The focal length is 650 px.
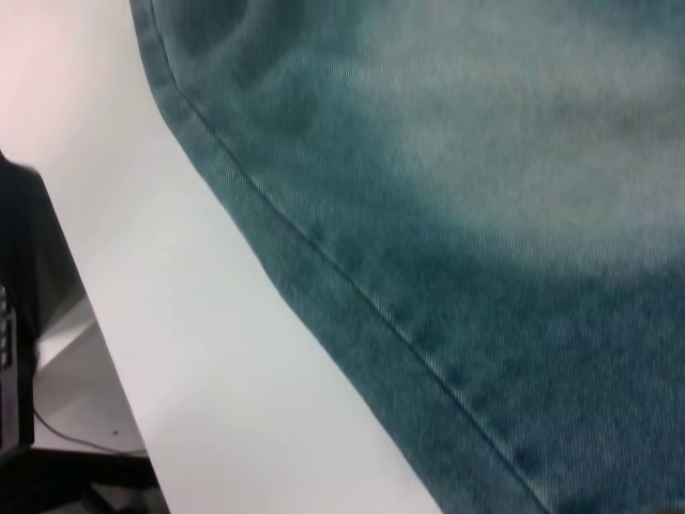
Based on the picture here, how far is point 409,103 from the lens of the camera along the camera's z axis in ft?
0.965

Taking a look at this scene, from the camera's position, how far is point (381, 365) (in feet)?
0.840

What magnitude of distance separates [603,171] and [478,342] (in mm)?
77

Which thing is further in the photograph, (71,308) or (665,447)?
(71,308)

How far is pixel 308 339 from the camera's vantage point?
0.921 feet

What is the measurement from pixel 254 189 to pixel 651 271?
7.32 inches

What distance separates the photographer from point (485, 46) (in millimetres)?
282

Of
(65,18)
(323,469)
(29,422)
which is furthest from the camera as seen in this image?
(29,422)

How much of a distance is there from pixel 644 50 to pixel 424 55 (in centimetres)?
9.5

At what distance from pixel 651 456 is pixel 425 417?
0.075 meters

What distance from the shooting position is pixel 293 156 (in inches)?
12.59

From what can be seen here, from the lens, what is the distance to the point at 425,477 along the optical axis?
233mm

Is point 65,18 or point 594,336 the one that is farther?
point 65,18

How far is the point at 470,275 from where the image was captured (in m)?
0.251

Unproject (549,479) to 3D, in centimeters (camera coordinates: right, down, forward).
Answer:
(6.5, 7.1, 21.2)

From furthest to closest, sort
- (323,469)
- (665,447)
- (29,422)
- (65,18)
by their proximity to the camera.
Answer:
(29,422) > (65,18) > (323,469) > (665,447)

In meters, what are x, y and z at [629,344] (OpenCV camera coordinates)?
(0.092, 0.028, 0.214)

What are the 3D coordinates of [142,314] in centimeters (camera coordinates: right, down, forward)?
(-10.8, 2.9, 34.1)

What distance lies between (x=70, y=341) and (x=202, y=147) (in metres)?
0.451

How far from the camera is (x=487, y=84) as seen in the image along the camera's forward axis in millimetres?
275

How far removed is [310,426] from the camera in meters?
0.267

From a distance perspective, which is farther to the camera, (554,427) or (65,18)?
(65,18)

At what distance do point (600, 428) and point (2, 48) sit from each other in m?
0.513
